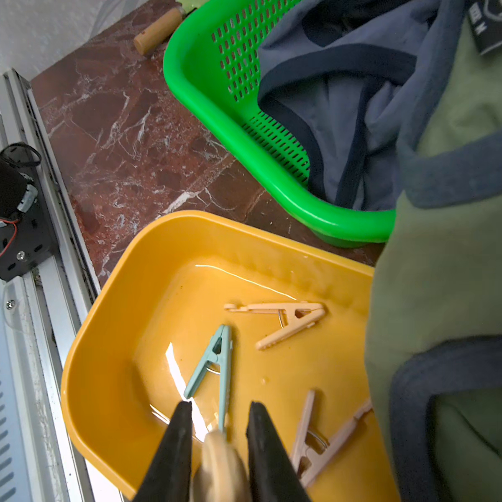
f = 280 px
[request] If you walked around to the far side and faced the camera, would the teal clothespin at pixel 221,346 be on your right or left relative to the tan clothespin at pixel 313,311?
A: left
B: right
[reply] B: right
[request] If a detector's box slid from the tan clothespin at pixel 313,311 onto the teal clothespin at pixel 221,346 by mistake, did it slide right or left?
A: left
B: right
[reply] A: left
